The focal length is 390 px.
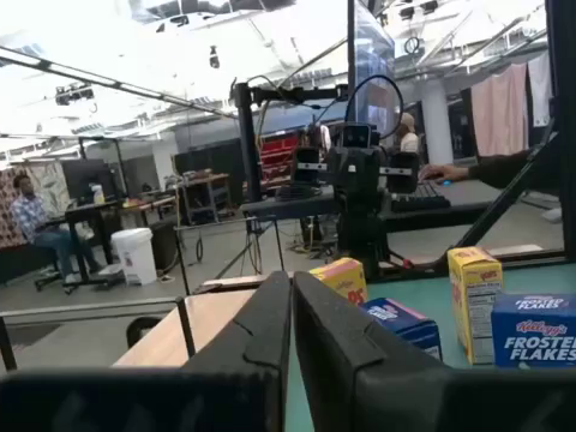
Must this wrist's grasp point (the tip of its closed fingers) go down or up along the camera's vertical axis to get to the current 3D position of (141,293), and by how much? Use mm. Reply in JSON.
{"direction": "down", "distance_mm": 741}

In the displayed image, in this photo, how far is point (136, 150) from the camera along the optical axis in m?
4.941

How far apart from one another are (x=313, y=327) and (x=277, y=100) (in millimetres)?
1288

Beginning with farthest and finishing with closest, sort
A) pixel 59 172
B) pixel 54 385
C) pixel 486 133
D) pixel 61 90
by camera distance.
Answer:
pixel 486 133 → pixel 61 90 → pixel 59 172 → pixel 54 385

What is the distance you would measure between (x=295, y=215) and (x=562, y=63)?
2.439ft

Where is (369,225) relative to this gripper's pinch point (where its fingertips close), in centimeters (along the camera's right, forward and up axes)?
(14.6, 62.1, 0.3)

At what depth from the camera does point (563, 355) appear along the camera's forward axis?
33.5 cm

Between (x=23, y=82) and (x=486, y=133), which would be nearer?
(x=23, y=82)

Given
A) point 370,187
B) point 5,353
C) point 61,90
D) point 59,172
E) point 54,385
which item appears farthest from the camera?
point 61,90

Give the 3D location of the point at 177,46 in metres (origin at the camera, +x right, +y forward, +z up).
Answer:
(-1.326, 4.528, 2.020)

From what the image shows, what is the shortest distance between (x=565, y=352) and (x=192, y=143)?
16.432 feet

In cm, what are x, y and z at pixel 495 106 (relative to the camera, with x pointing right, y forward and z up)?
(274.4, 541.5, 146.5)

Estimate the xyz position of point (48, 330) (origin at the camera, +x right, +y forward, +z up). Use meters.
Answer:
(-2.041, 3.122, -0.977)

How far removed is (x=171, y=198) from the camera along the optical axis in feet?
15.830

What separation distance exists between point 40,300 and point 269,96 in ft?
13.027

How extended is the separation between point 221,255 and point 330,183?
3.846 metres

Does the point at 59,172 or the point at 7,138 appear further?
the point at 7,138

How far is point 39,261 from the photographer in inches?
199.92

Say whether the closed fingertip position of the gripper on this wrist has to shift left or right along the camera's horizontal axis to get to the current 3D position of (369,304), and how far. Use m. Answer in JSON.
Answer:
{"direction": "right", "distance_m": 0.076}

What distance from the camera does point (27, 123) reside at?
4.724 meters

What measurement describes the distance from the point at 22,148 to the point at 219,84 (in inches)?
106.81

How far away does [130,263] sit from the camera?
12.859 ft

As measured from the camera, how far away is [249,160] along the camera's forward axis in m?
1.310

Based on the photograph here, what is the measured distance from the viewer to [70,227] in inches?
157.49

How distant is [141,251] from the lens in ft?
12.819

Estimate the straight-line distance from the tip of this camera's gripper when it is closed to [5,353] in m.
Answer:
0.385

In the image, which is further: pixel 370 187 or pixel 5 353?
pixel 370 187
